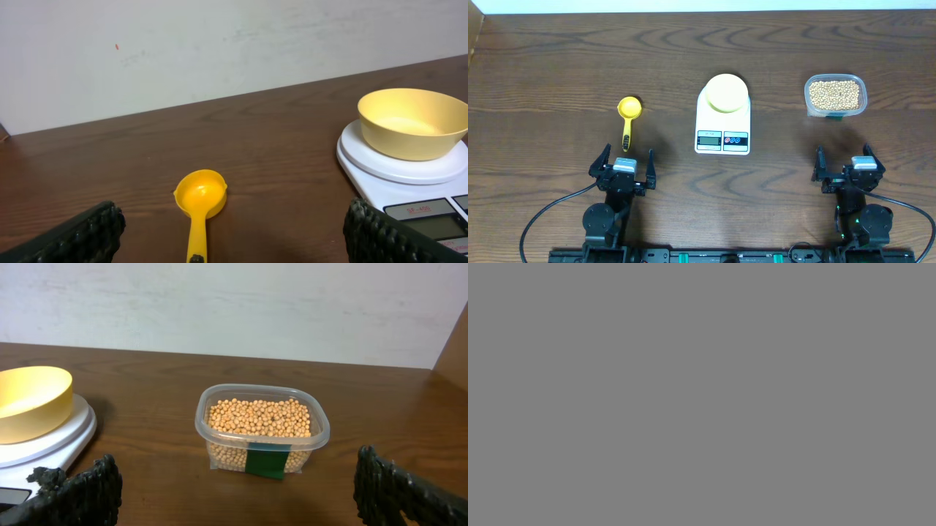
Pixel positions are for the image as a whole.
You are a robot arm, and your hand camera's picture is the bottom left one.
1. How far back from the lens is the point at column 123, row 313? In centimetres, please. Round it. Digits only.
56
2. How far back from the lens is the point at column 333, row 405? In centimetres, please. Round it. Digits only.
44
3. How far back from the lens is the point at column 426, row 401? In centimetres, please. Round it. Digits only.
47
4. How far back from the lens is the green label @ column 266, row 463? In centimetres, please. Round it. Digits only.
28
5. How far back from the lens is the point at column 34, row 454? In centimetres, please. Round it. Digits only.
26
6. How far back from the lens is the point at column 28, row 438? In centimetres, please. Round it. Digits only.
26
